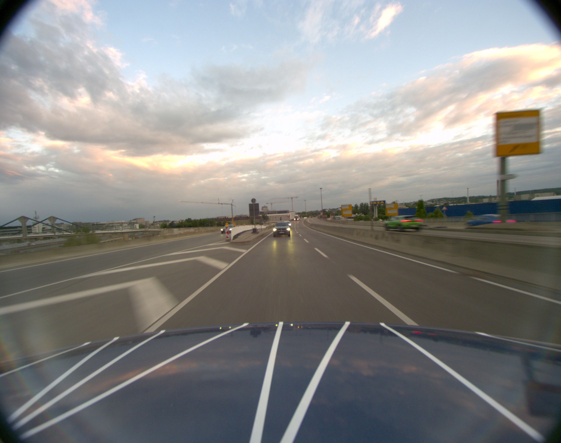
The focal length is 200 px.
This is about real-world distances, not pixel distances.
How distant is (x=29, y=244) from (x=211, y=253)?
10.6 metres

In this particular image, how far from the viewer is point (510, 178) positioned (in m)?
13.5

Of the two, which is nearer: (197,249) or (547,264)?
(547,264)

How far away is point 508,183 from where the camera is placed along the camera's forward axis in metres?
13.6

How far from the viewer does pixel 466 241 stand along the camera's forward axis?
40.1 ft

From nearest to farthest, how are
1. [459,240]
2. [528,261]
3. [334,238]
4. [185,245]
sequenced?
[528,261] < [459,240] < [185,245] < [334,238]

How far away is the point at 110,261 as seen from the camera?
32.8 feet

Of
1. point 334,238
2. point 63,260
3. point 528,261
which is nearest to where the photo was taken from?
point 528,261

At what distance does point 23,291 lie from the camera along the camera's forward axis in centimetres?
554

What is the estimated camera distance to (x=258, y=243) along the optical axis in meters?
15.9

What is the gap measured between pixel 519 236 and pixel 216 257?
59.8 feet

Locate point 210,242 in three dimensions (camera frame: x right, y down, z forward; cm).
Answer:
(-644, 172, 1784)

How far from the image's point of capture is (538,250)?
8.43m

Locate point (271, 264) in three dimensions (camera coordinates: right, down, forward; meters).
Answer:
(-0.41, 1.62, 7.83)

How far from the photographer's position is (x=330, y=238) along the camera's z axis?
20.1 meters

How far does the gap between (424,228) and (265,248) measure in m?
13.1

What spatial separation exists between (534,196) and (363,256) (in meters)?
119

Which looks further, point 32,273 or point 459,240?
point 459,240

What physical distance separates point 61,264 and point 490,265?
1682 cm

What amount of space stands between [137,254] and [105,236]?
7.56 metres

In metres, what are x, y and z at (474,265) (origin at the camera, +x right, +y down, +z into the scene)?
(5.87, 1.27, 5.99)

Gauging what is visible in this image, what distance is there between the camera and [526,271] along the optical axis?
473 cm
